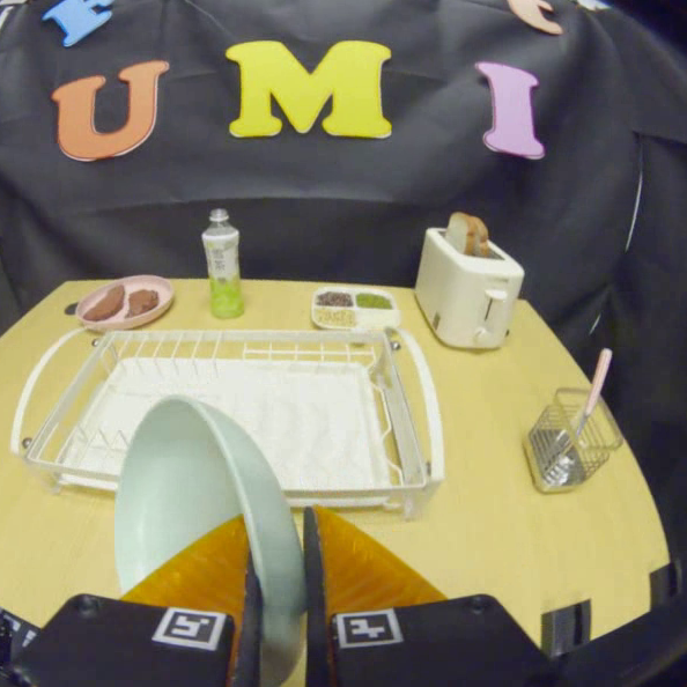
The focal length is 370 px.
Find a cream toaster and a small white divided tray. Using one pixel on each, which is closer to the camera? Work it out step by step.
Cream toaster: at (468, 285), depth ≈ 52.9 cm
Small white divided tray: at (355, 308), depth ≈ 70.7 cm
Comparison: 52.9 < 70.7
Closer to the camera: cream toaster
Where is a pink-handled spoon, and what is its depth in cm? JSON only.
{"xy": [591, 393], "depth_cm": 32.6}
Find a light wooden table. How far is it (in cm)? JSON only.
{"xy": [524, 541], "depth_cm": 31.1}
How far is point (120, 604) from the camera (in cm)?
6.3
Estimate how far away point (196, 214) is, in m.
0.805
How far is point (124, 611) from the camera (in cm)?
6.1
